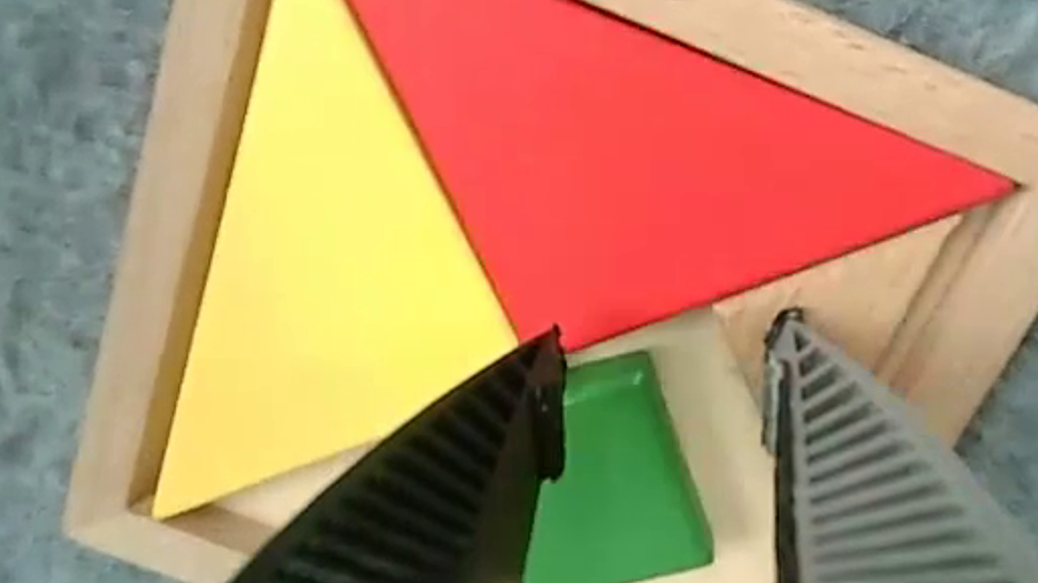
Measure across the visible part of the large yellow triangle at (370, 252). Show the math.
True size ≈ 3.8 cm
Opposite edges: (221, 216), (487, 280)
Size in pixels = sqrt((487 - 221)^2 + (280 - 216)^2) = 274 px
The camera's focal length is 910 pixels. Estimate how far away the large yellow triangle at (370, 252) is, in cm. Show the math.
Distance from the camera = focal length * true size / size in pixels = 910 * 3.8 / 274 = 12.6 cm
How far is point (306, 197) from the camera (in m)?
0.12
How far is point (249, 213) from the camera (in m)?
0.13
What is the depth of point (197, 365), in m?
0.14
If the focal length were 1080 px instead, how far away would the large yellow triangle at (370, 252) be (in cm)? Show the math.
Distance from the camera = focal length * true size / size in pixels = 1080 * 3.8 / 274 = 15.0 cm
